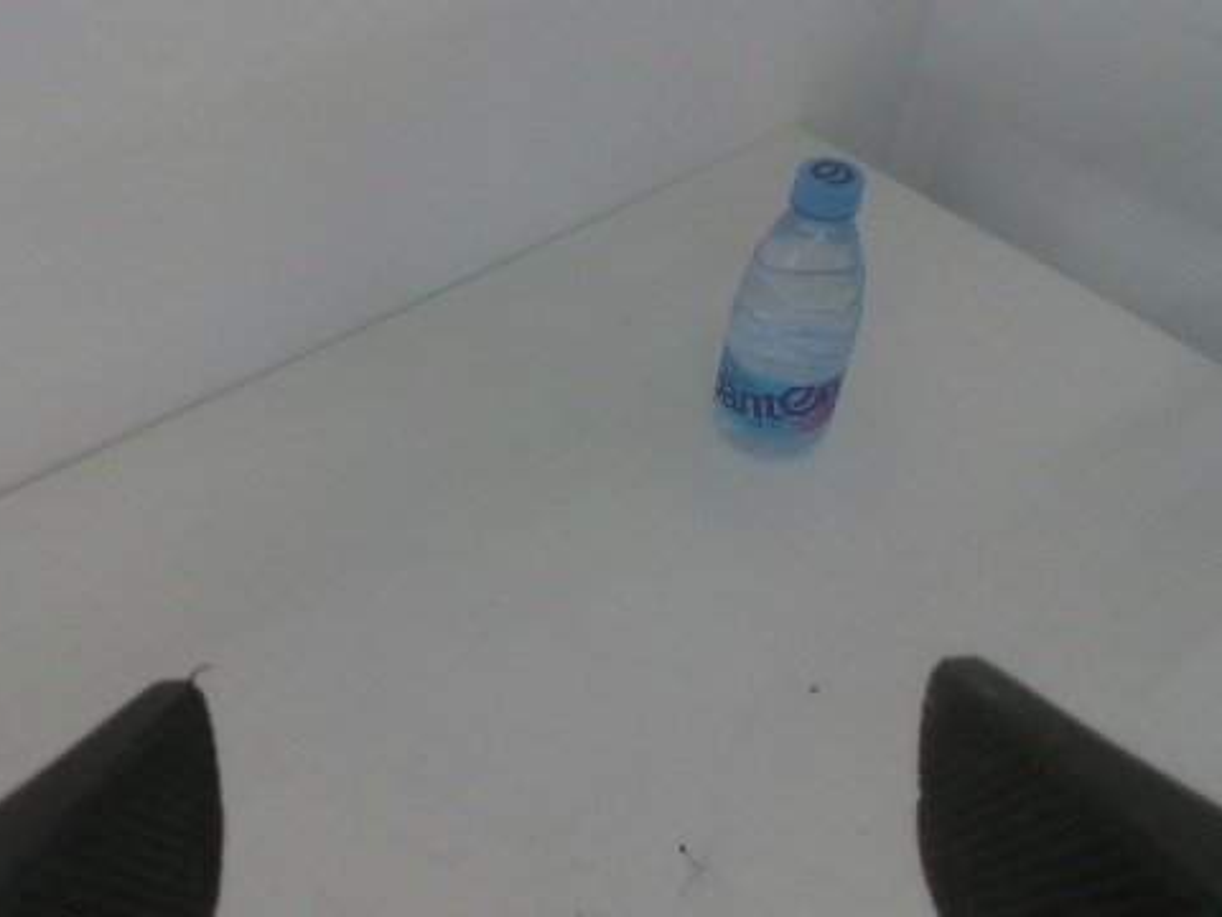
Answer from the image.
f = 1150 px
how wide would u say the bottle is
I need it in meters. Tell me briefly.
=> Maybe 0.059m.
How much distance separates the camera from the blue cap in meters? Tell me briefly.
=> The blue cap sits about 0.524m away.
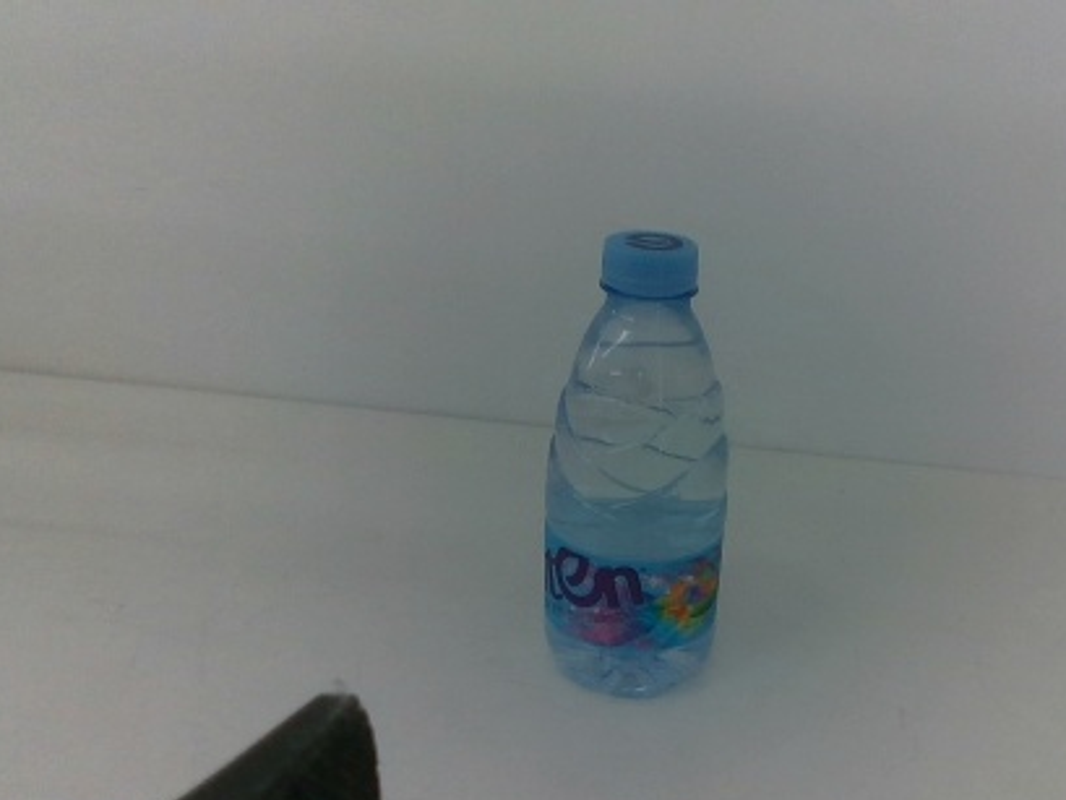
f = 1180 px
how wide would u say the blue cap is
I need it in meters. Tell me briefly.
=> Maybe 0.030m.
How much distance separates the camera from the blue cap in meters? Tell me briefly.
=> The blue cap sits about 0.378m away.
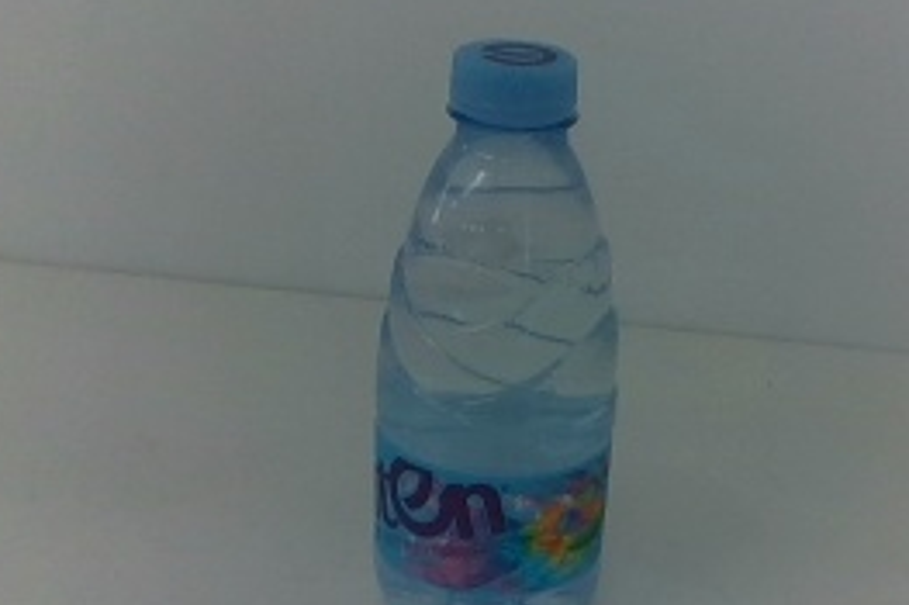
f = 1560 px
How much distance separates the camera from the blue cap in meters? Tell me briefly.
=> The blue cap sits about 0.379m away.
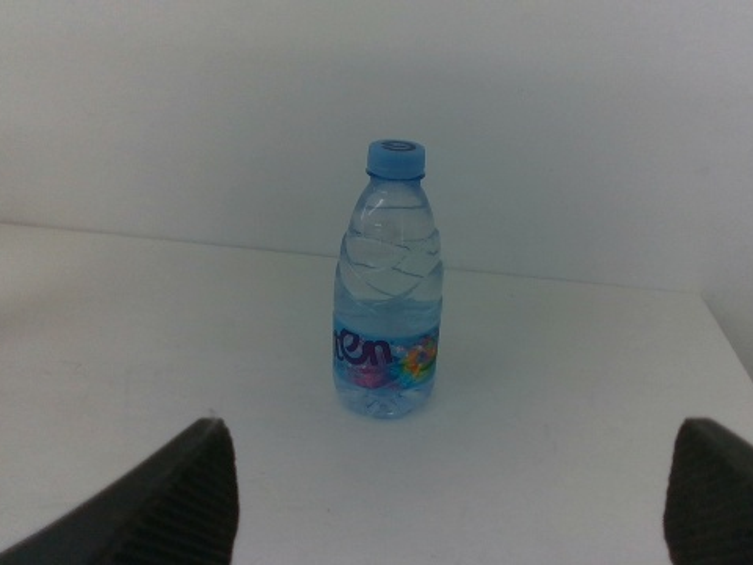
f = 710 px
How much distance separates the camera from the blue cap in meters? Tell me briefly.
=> The blue cap sits about 0.379m away.
